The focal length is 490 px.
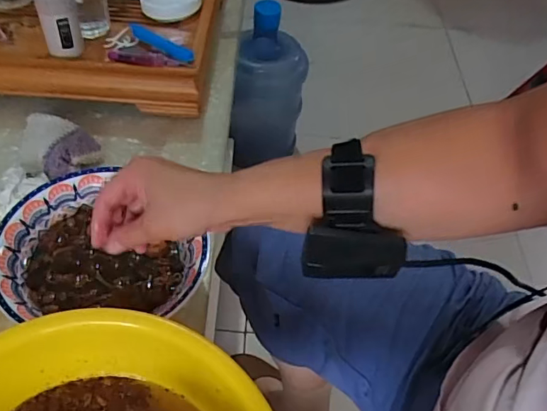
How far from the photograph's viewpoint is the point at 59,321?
1.163ft

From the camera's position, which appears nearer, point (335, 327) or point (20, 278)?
point (20, 278)

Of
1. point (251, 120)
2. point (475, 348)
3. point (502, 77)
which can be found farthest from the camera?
point (502, 77)

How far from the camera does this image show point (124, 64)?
0.632 m

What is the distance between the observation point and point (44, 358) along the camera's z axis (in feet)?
1.186

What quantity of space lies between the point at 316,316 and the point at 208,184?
0.761 feet

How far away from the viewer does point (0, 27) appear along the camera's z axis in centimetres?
68.4

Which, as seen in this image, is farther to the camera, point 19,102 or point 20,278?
point 19,102

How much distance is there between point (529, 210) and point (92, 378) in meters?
0.356

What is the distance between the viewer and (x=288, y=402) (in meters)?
0.749

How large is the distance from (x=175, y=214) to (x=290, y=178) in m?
0.090

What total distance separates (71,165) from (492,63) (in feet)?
5.133

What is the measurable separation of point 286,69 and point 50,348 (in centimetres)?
87.3

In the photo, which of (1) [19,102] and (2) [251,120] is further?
(2) [251,120]

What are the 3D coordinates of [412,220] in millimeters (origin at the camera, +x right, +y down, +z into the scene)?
(97, 13, 367)

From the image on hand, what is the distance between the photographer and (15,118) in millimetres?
656

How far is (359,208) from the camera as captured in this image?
36.3cm

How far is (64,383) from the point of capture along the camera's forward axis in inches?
15.22

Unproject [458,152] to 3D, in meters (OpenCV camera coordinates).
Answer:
(0.120, -0.033, 0.350)

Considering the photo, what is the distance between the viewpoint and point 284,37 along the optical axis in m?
1.124

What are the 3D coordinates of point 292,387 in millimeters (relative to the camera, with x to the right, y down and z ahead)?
(25, 286, 751)

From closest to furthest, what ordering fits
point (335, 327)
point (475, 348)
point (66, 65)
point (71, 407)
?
point (71, 407), point (475, 348), point (335, 327), point (66, 65)

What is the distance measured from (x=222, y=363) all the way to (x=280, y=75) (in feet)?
2.825
